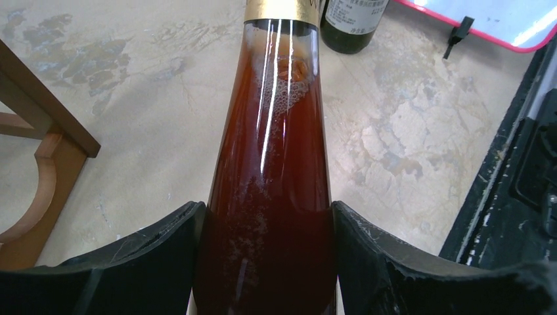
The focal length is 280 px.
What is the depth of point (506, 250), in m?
0.279
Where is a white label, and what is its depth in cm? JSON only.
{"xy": [353, 16], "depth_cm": 32.9}
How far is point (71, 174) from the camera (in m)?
0.254
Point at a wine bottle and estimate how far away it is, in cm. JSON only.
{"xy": [265, 265], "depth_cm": 10.7}
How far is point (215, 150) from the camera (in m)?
0.297
